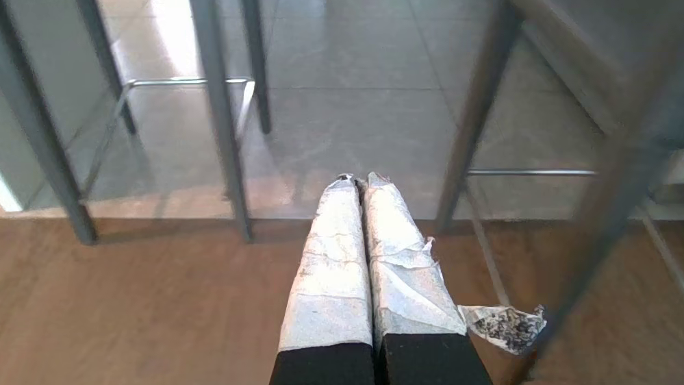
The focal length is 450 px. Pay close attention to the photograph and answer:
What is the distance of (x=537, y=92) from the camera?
1441mm

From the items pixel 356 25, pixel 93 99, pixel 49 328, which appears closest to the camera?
pixel 49 328

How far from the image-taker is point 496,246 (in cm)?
97.8

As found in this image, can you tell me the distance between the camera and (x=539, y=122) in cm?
132.9

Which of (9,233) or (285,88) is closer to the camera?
(9,233)

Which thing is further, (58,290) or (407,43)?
(407,43)

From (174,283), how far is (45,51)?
2.284 feet

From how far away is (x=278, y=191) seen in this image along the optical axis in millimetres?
1078

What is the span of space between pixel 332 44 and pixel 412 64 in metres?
0.32

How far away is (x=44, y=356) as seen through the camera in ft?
2.42

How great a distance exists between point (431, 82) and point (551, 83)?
0.38m

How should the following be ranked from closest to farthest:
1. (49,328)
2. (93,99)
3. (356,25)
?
(49,328), (93,99), (356,25)

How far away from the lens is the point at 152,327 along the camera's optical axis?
792 millimetres

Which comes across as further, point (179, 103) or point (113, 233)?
point (179, 103)

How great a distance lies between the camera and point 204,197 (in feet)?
3.44

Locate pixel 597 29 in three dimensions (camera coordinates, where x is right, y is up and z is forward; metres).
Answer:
(0.234, 0.149, 0.427)

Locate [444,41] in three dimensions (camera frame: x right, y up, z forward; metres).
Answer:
(0.381, 0.566, 1.723)

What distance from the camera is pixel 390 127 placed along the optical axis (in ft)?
4.24

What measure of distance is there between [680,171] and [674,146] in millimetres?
768

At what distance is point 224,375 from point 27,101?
0.55 meters

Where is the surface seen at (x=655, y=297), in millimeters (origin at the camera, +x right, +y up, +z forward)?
(616, -208, 889)

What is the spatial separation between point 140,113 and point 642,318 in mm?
1331

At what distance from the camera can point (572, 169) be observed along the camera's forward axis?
46.22 inches
